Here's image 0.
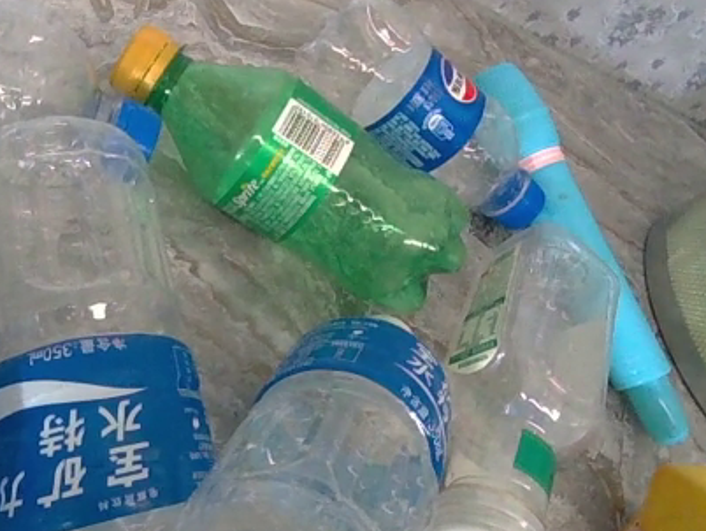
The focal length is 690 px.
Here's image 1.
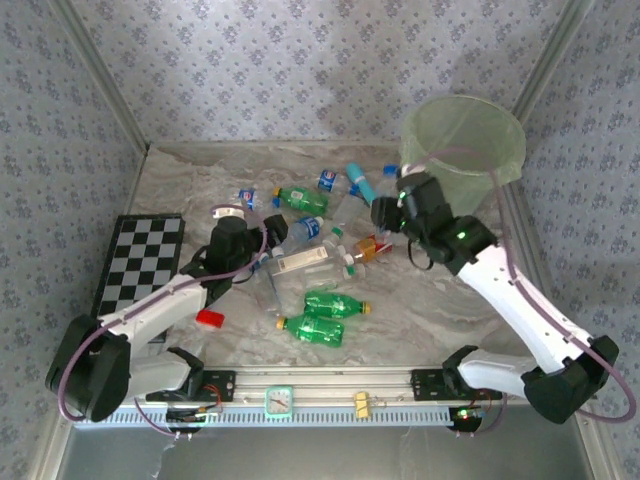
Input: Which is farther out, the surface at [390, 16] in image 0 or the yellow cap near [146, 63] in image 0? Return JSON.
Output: {"answer": "surface at [390, 16] in image 0"}
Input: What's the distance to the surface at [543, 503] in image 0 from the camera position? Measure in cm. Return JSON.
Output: {"answer_cm": 27.0}
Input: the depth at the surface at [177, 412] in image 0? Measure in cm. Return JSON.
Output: {"answer_cm": 18.3}
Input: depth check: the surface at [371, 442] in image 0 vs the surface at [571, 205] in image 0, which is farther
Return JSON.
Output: {"answer": "surface at [571, 205] in image 0"}
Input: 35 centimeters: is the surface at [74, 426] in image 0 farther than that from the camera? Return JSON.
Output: {"answer": false}
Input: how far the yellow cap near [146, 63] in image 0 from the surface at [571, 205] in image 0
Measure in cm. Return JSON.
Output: {"answer_cm": 25.7}
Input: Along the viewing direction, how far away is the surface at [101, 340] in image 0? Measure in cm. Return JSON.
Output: {"answer_cm": 17.7}
